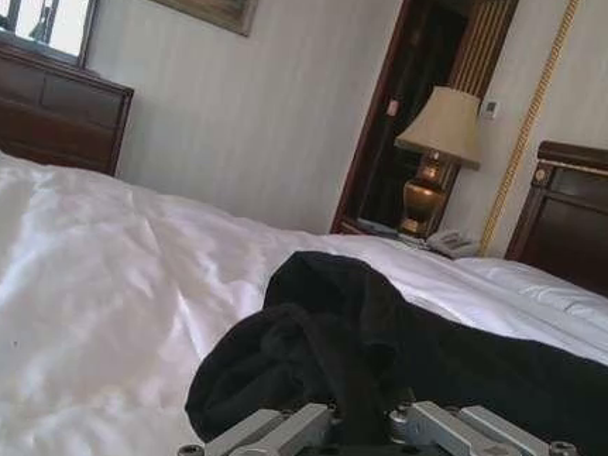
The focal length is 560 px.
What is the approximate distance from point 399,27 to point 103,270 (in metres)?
3.406

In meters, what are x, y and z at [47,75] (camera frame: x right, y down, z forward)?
(-1.221, -0.722, 2.759)

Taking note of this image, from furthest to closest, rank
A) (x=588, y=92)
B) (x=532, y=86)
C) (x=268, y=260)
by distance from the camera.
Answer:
(x=532, y=86)
(x=588, y=92)
(x=268, y=260)

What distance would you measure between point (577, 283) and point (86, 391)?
6.644 feet

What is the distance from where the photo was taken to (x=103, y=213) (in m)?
1.110

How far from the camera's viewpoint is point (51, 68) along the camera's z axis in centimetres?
275.7

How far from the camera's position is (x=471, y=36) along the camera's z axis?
9.937ft

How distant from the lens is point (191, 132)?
3553 millimetres

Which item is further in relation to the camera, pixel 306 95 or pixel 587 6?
pixel 306 95

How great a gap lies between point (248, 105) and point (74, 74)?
1.141m

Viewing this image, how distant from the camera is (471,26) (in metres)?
3.046

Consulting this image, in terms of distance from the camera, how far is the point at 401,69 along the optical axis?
3775 millimetres

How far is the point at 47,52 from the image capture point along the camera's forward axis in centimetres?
313.6

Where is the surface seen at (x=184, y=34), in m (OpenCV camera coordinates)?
(-0.704, -1.137, 3.410)

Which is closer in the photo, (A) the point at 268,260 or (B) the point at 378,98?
(A) the point at 268,260

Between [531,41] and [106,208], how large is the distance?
2249 millimetres

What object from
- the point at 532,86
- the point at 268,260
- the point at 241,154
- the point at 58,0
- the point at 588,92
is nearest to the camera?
the point at 268,260

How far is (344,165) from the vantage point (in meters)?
3.973

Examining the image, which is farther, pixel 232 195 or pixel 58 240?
pixel 232 195

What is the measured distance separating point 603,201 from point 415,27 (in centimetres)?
209.9

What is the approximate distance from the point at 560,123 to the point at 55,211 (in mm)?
2081

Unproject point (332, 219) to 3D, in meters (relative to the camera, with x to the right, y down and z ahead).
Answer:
(0.206, -0.056, 4.012)

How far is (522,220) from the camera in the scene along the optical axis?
2359 millimetres
